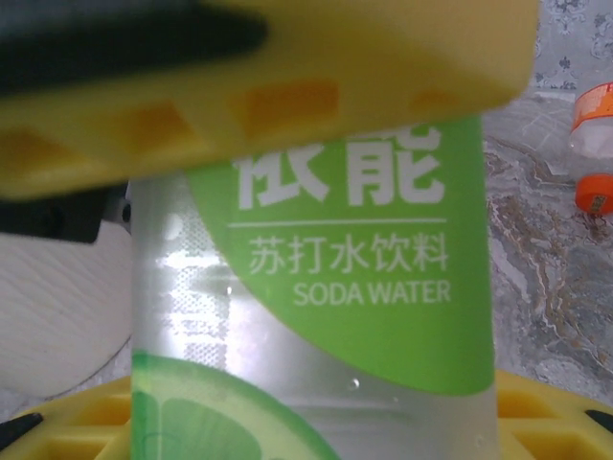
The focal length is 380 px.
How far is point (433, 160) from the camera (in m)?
0.053
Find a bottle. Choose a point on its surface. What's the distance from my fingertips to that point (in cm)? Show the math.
Where the fingertips would meet: at (312, 372), depth ≈ 9.3 cm
Bottle: at (313, 311), depth ≈ 5.1 cm
Ahead = object depth - fingertip depth = 5.1 - 9.3 = -4.2 cm
Right of the fingertips ≈ 0.0 cm
Down from the fingertips ≈ -2.4 cm
Total distance = sqrt(ahead^2 + right^2 + down^2) = sqrt((-4.2)^2 + 0.0^2 + (-2.4)^2) = 4.8 cm
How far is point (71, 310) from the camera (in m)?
0.387
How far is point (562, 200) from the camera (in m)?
0.326
